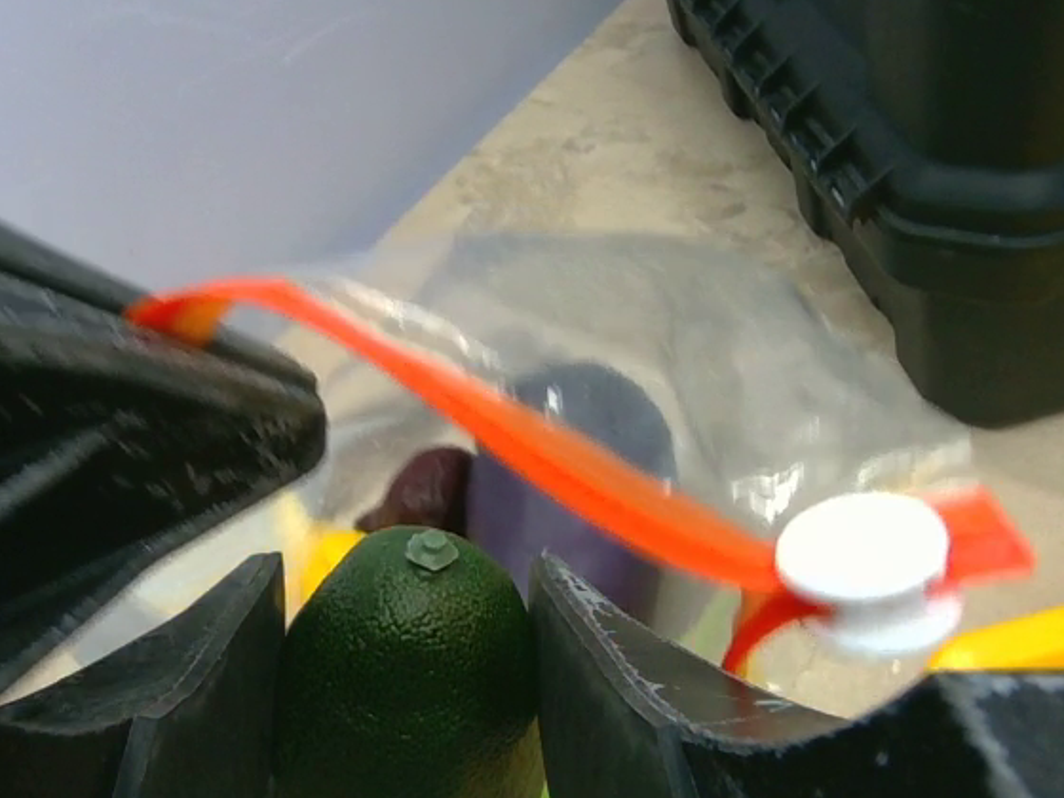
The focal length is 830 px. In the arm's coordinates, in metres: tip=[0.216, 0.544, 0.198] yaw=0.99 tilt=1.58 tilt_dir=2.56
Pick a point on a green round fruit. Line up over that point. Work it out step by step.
Green round fruit: pixel (409, 667)
Spot straight below the gripper: (408, 576)
Error right in the image ≈ 0.007 m
Error up in the image ≈ -0.028 m
Image right, in the arm's axes = (cos(yaw), sin(yaw)) = (cos(0.99), sin(0.99)) = (0.549, 0.836)
Image up, in the arm's axes = (-sin(yaw), cos(yaw)) = (-0.836, 0.549)
Move = error right * image right + error up * image up = 0.007 * (0.549, 0.836) + (-0.028) * (-0.836, 0.549) = (0.027, -0.010) m
New position = tip + move = (0.216, 0.544) + (0.027, -0.010) = (0.243, 0.534) m
Distance to move = sqrt(0.027^2 + (-0.010)^2) = 0.029 m
Already lined up (within 0.02 m)? 0.029 >= 0.02, so no
